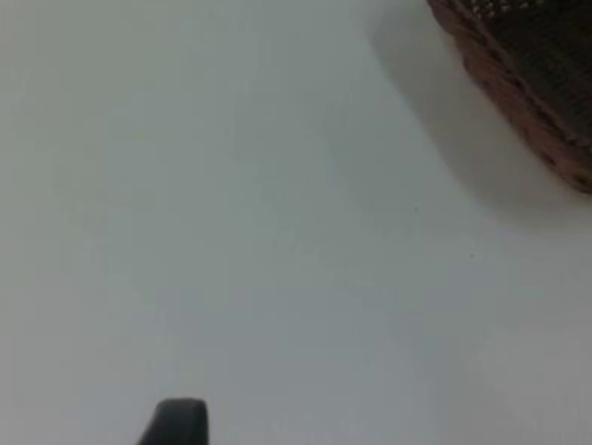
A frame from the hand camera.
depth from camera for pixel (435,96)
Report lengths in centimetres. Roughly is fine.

Roughly 56 cm.

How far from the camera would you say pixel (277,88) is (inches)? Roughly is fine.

It's about 22 in away.

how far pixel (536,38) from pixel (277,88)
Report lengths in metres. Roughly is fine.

My estimate is 0.16 m.

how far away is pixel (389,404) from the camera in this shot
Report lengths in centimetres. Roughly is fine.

Its depth is about 43 cm.

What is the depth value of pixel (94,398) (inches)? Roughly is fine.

17 in.

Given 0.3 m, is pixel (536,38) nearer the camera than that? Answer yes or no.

no

